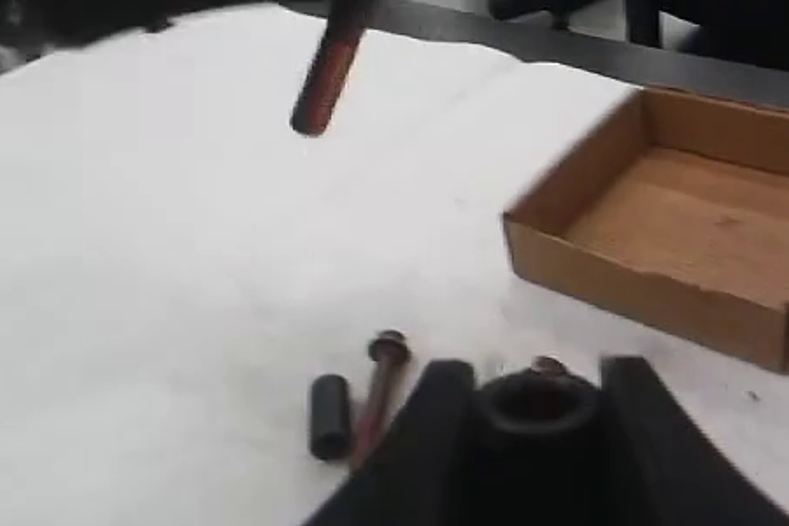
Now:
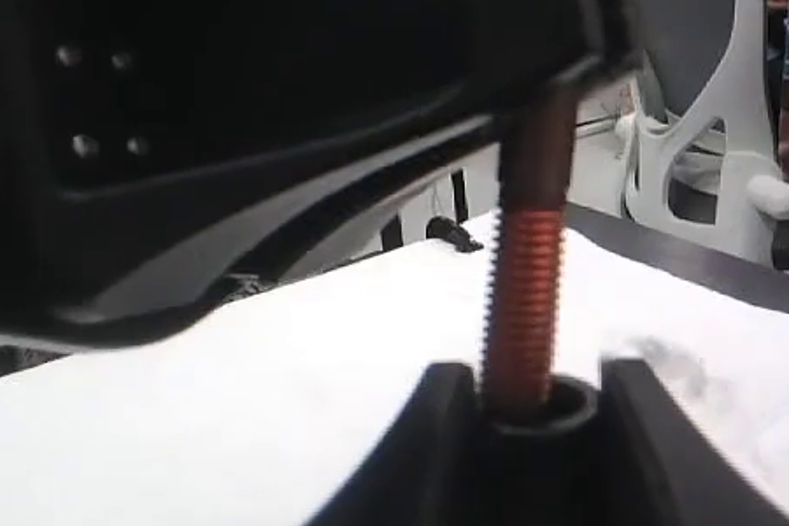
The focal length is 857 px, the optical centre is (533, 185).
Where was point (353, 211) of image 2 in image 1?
moved
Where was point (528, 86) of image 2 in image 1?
moved
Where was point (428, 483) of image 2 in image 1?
on the gripper
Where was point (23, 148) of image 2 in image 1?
moved
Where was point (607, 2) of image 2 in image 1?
moved
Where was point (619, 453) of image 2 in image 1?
on the gripper
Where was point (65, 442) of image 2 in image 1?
out of view
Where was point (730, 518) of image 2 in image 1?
on the gripper
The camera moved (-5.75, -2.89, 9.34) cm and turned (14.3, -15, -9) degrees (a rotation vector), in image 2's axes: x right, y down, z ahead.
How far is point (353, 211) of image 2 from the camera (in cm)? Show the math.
Match in image 1: it moved, so can't triangulate
Estimated depth ≈ 11.6 cm
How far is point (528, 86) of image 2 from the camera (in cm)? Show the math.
Match in image 1: it moved, so can't triangulate
Estimated depth ≈ 10.0 cm
